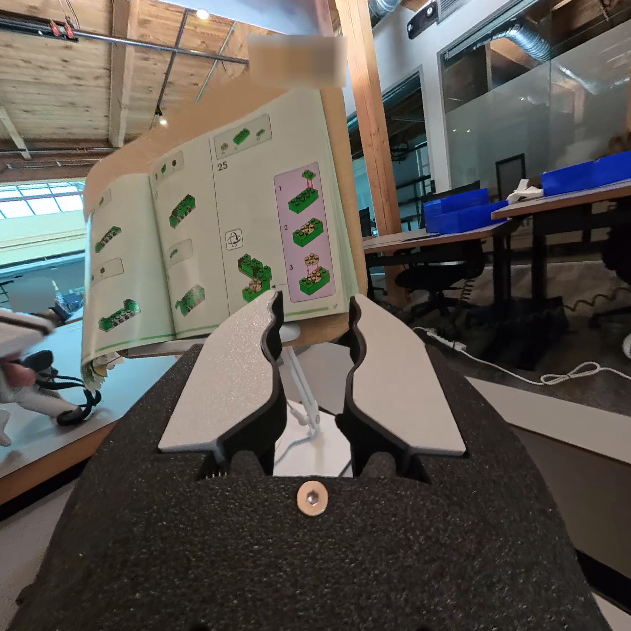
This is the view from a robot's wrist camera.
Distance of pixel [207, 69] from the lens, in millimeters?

3710 mm

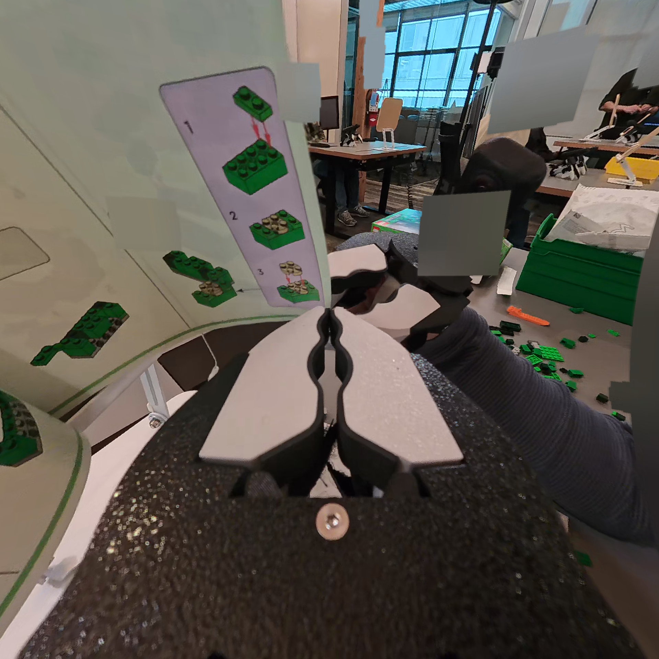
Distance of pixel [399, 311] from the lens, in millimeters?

176 mm

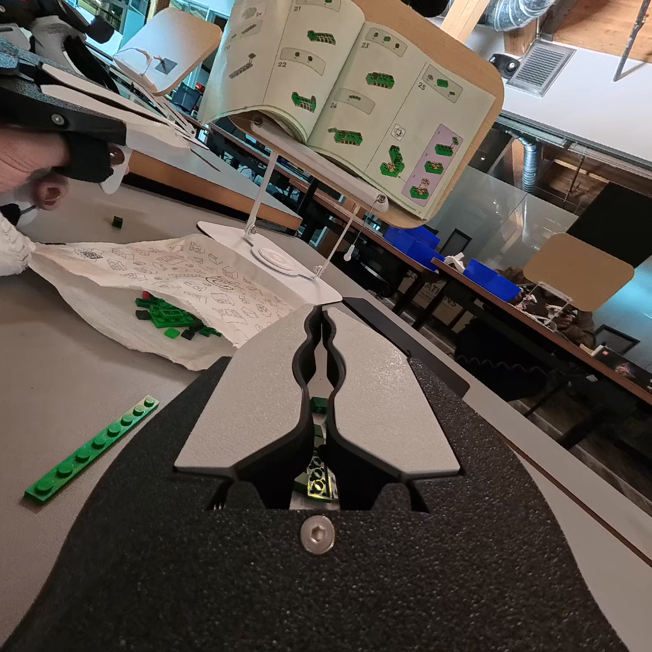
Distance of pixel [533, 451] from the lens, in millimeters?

407 mm

